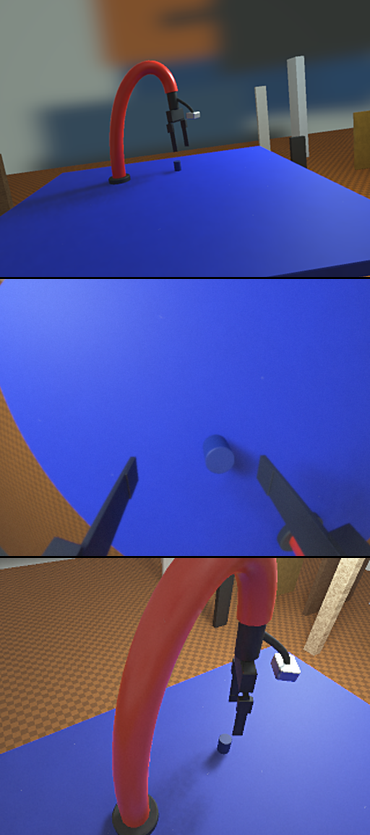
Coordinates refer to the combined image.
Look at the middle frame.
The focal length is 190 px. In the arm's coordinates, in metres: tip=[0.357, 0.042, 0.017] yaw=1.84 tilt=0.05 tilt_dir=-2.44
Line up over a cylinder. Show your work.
Cylinder: at (218, 454)
Going straight down, the gripper lands at: (195, 433)
Error right in the image ≈ 0.023 m
Error up in the image ≈ -0.008 m
Image right, in the arm's axes = (cos(yaw), sin(yaw)) = (cos(1.84), sin(1.84)) = (-0.266, 0.964)
Image up, in the arm's axes = (-sin(yaw), cos(yaw)) = (-0.964, -0.266)
Move = error right · image right + error up · image up = 0.023 · (-0.266, 0.964) + (-0.008) · (-0.964, -0.266) = (0.002, 0.024) m
Target = tip + move = (0.357, 0.042) + (0.002, 0.024) = (0.359, 0.066) m
Distance to move = √(0.002² + 0.024²) = 0.024 m
Lined up already (within 0.02 m)? 0.024 ≥ 0.02, so no
